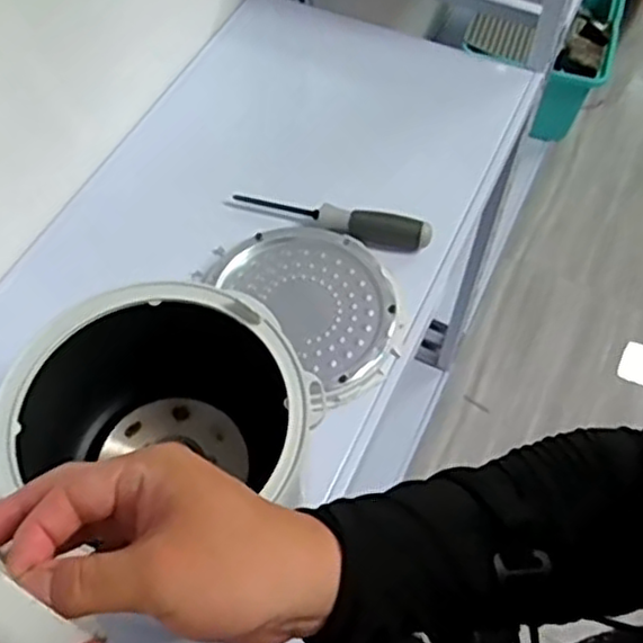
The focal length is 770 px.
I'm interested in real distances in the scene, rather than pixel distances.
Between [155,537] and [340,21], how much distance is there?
2.931ft

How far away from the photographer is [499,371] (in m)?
1.803

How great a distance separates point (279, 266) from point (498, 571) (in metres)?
0.452

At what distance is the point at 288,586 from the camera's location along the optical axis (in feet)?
1.013

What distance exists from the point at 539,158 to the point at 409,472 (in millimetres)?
885

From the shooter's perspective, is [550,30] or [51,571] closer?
[51,571]

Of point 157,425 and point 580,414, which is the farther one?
point 580,414

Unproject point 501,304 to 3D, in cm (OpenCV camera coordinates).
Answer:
(47.9, -5.0, 206.5)

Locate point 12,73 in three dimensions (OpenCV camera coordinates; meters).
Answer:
(-0.308, -0.248, 0.737)

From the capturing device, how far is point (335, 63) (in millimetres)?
1072

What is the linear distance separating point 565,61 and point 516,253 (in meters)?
0.499

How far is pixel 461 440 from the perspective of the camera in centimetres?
179.0

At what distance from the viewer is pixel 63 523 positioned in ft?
1.066

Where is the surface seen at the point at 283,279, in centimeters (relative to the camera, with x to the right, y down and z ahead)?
(-3.9, -4.3, 75.8)

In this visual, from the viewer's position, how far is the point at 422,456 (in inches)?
68.02

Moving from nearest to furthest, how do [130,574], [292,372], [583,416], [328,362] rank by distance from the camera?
[130,574] < [292,372] < [328,362] < [583,416]

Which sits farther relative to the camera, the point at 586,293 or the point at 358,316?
the point at 586,293

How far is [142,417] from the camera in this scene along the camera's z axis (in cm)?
60.9

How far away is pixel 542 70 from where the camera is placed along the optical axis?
990mm

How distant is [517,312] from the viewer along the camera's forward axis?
82.01 inches

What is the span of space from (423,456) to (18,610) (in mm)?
1509

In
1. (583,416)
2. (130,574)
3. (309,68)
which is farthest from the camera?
(583,416)

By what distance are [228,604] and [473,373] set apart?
155.0 cm
